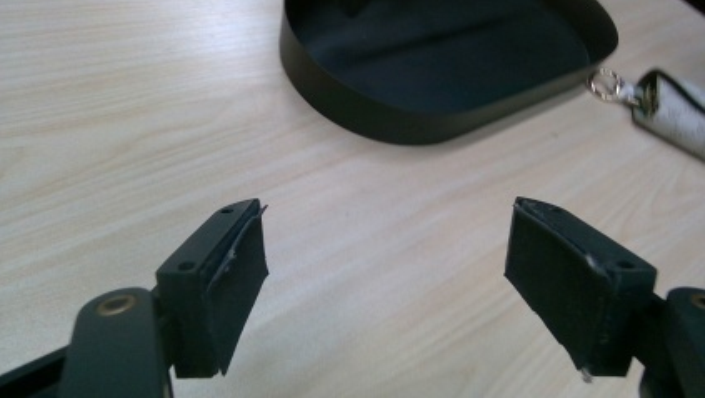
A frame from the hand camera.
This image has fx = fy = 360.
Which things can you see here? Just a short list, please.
Gripper jaws, black tray, grey item with metal ring, wood-grain surface
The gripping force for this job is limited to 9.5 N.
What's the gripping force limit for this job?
9.5 N
What's the depth to point (x=529, y=85), in cm? Digits only.
27.8
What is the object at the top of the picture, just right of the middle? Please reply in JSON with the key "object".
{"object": "black shallow tray with rounded ends"}
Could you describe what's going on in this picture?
A robot gripper with two dark, open jaws is held over a pale wood-grain surface, with nothing between the jaws. Beyond it sits a black, shallow container with rounded ends, and to the right is a greyish item with dark edging and a metal ring, partly cut off by the edge of the photo.
How far from the camera would you say point (x=85, y=142) is, in cm? Digits only.
16.9
Please compare the pouch at (x=677, y=115) and point (x=349, y=373) and say which is nearer to the camera.
point (x=349, y=373)
